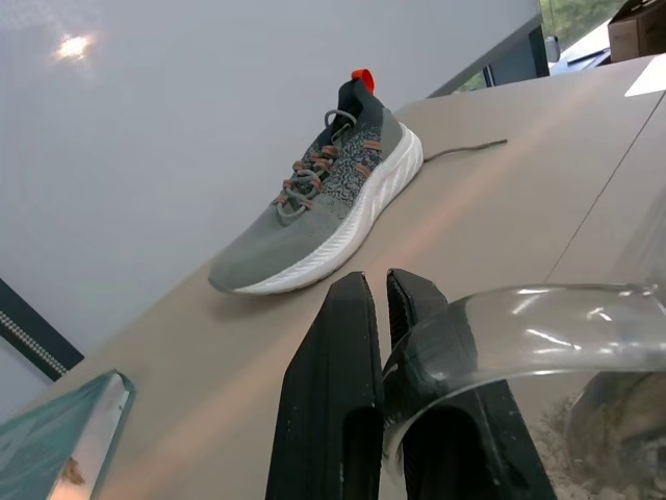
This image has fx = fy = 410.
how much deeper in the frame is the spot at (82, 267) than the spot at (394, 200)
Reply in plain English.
My estimate is 153 millimetres.
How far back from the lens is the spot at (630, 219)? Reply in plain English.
It's 254 millimetres away.
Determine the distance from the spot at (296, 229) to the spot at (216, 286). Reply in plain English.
Roughly 81 millimetres.
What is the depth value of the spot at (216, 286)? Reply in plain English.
About 340 millimetres from the camera.
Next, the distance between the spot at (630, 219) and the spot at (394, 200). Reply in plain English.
That's roughly 203 millimetres.
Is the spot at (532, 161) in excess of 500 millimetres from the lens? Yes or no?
No
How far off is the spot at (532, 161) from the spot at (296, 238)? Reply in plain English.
Best guess: 218 millimetres.
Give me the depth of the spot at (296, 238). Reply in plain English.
It's 345 millimetres away.
